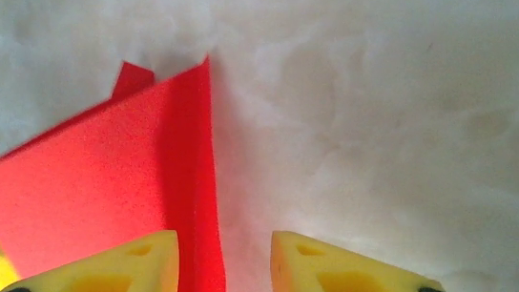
**Question:** Which direction and how far sideways to align the fingertips with the red paper at (122, 173) in metres? Round it. Positive means right.
**Answer:** -0.03

**Question:** tcp to the red paper at (122, 173) along the approach axis, how far
Use metres. Round it.
**Answer:** 0.04

